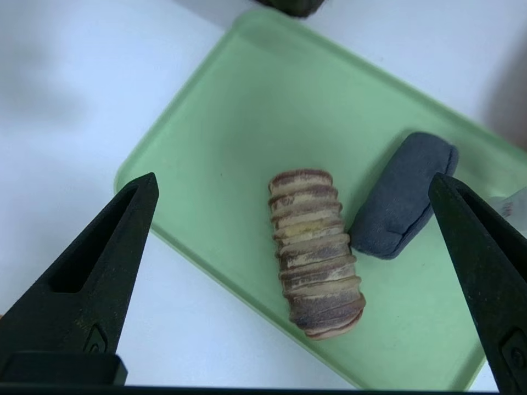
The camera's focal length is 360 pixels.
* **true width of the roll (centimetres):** 6.3
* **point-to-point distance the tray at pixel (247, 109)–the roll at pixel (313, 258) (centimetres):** 17.5
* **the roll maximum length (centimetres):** 14.7
